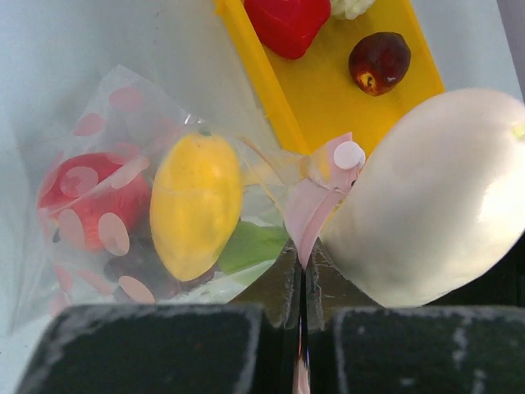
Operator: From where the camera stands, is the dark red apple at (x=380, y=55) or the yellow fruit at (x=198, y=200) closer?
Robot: The yellow fruit is in front.
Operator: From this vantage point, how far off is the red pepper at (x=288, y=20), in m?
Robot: Roughly 0.377 m from the viewpoint.
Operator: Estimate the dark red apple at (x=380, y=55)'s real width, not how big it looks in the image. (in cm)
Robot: I'd put it at 8.2 cm.
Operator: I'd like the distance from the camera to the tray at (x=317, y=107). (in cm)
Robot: Its depth is about 44.8 cm.
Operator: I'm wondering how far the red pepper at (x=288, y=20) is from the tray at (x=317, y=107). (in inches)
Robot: Straight line: 4.3 in.
